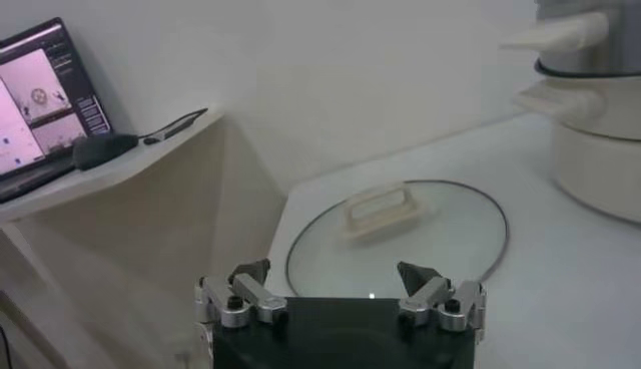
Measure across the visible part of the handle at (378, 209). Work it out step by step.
True size: about 4.8 cm
Opposite edges: (372, 190), (385, 227)
Apparent size = sqrt((385 - 372)^2 + (227 - 190)^2) = 39 px
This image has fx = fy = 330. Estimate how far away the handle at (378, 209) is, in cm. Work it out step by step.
Depth = focal length * true size / apparent size = 330 * 4.8 / 39 = 40.6 cm
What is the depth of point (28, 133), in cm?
67.2
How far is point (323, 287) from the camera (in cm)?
38.2
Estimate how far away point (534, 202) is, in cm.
39.3
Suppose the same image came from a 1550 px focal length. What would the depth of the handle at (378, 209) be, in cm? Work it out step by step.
Depth = focal length * true size / apparent size = 1550 * 4.8 / 39 = 190.8 cm
